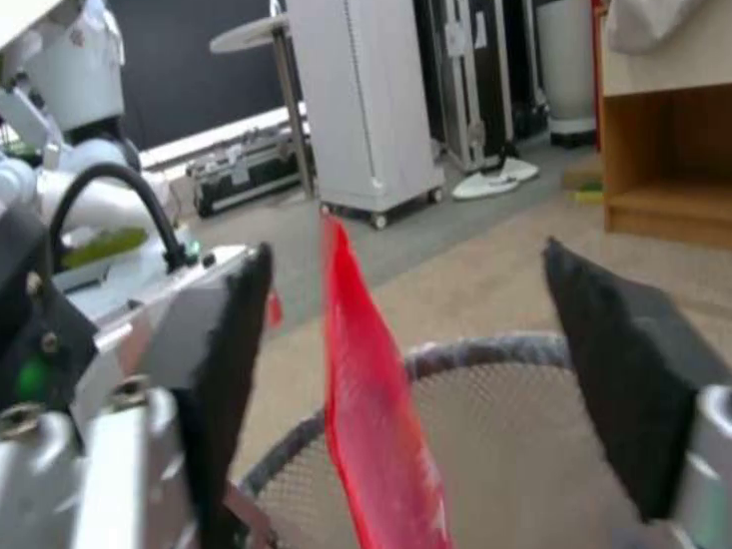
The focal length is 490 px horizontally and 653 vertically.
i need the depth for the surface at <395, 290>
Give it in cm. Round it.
Roughly 133 centimetres.

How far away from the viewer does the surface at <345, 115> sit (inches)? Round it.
About 75 inches.

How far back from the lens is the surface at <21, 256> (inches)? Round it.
5 inches or so.

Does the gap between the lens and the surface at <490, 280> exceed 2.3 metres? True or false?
False.

